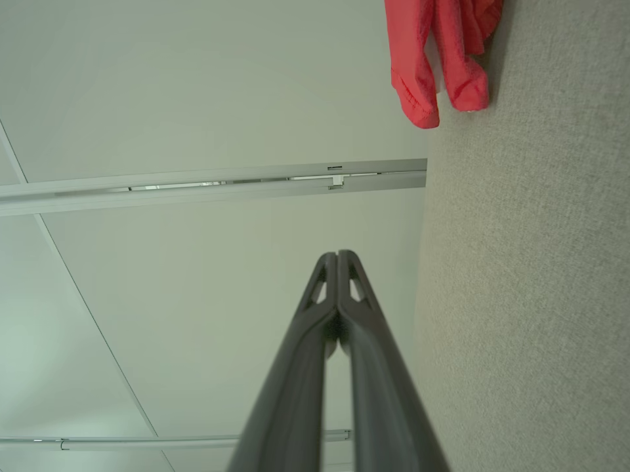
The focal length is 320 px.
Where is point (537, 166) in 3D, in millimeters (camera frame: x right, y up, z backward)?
(116, 36, -162)

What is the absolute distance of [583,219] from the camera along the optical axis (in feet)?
0.45

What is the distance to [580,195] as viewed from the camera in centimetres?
13.9

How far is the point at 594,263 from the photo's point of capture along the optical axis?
0.446 feet

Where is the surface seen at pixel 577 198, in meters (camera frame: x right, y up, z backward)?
(0.120, 0.017, -0.140)

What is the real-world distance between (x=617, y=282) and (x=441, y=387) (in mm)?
265

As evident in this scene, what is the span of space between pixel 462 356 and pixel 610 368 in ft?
0.49

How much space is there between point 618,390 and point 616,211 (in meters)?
0.08

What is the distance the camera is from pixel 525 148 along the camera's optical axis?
170 mm

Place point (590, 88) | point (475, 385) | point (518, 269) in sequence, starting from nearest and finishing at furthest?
point (590, 88) → point (518, 269) → point (475, 385)

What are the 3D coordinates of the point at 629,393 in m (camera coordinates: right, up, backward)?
(0.134, -0.068, -0.127)

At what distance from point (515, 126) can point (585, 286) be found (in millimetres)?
93

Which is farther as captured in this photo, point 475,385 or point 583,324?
point 475,385

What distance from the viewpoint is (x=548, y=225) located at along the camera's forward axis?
15.9cm

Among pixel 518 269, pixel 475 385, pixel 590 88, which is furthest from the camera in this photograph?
pixel 475 385

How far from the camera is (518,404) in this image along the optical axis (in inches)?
8.00

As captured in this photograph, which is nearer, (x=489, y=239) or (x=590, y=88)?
(x=590, y=88)

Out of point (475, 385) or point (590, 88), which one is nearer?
point (590, 88)

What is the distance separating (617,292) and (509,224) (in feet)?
0.24

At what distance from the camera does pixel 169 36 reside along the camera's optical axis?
0.55 metres

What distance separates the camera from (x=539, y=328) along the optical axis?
17.6 centimetres

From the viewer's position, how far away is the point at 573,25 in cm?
13.0

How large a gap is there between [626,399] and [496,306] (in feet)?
0.29
